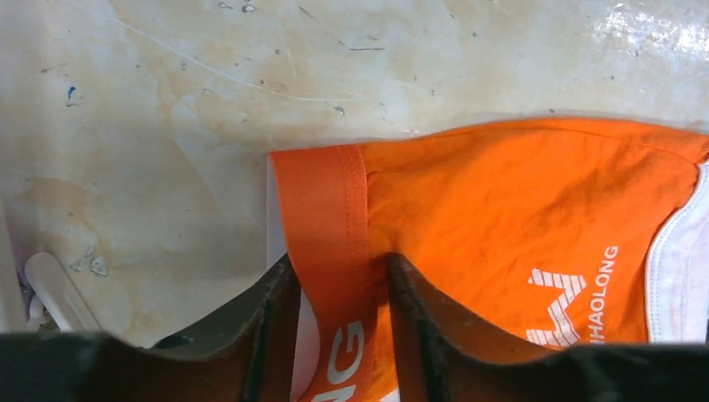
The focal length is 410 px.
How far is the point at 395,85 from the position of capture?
14.4 centimetres

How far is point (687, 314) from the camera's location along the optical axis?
195 millimetres

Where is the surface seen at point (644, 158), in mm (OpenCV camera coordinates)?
(115, -17, 165)

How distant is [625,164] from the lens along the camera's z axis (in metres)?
0.17

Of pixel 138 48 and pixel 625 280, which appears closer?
pixel 138 48

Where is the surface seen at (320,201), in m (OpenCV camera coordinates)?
(-0.011, 0.000, 0.128)

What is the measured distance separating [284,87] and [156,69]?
0.132 feet

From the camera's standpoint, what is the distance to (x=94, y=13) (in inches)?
4.76

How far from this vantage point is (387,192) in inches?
5.59

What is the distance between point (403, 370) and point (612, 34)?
14.1 cm

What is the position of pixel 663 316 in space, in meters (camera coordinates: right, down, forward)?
(0.143, 0.053, 0.191)

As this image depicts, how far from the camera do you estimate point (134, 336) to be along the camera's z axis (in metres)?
0.15

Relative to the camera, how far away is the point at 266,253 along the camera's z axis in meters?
0.15

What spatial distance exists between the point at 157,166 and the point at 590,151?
0.16 metres

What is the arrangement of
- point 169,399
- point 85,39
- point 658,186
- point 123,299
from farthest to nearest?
point 658,186
point 123,299
point 85,39
point 169,399

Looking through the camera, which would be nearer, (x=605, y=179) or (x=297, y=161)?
(x=297, y=161)

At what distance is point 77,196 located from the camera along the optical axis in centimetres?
13.4

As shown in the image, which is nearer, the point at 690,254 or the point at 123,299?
the point at 123,299

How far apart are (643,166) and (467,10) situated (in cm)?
9.5

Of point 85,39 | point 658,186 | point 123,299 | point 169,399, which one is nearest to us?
point 169,399

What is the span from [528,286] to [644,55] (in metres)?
0.10

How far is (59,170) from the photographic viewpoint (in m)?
0.13

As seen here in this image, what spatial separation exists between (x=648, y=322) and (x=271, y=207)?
0.18 meters
